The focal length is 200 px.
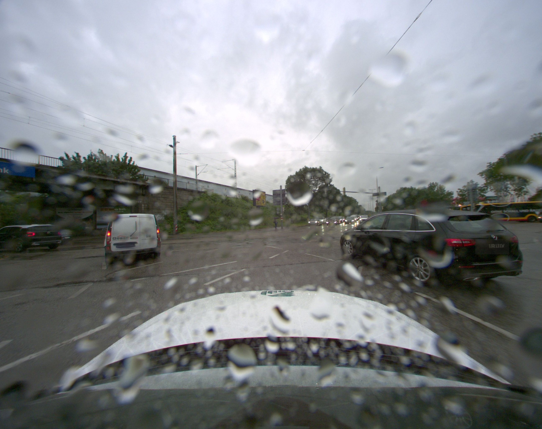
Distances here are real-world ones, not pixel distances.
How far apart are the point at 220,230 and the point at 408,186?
194 ft

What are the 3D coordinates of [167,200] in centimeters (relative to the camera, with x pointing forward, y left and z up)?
(2803, 1481, 175)

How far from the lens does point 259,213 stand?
119 ft

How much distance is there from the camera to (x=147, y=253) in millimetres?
7403

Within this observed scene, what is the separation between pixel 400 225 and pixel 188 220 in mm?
26676

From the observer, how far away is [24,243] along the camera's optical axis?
1192 centimetres

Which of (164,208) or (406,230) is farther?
(164,208)

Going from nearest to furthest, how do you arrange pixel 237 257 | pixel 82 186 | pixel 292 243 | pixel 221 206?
pixel 237 257 → pixel 292 243 → pixel 82 186 → pixel 221 206

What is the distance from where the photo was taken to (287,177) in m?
48.6

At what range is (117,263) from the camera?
22.4ft

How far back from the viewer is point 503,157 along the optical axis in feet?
129

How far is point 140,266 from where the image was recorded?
7.12 metres

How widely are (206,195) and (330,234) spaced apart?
79.7 ft

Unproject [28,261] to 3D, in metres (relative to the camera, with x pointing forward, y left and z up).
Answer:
(8.58, 10.41, -2.02)

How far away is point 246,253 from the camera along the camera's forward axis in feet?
27.3

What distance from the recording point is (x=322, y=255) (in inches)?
284

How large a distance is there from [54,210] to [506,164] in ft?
235

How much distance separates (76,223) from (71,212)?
132 centimetres

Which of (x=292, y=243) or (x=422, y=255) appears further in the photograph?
(x=292, y=243)

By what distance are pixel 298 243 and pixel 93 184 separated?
23.5m

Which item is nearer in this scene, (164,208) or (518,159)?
(164,208)

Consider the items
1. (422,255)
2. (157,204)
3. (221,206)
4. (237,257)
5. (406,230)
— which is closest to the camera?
(422,255)

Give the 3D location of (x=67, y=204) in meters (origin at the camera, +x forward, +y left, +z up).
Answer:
(23.39, 23.94, 1.03)
